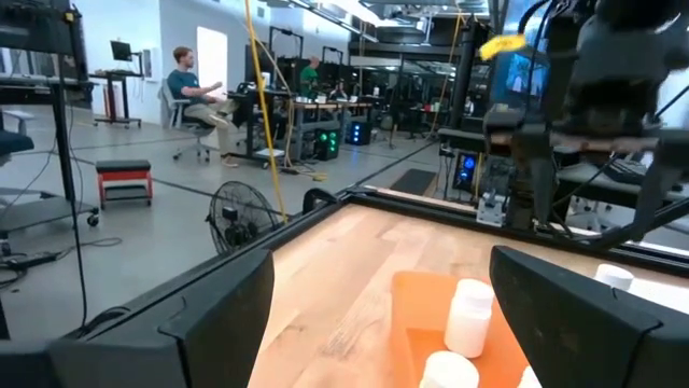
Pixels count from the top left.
### Camera-to-spot at x=609, y=49 range (centimetres)? Leave out the unit.
23.6

### How far back is the spot at x=111, y=108 relative to the spot at x=335, y=207, as seen by the camera (centimetres)? Leave out the unit.
430.6

### The spot at x=243, y=126 is less than 610cm from camera, true? Answer yes or no.
Yes.

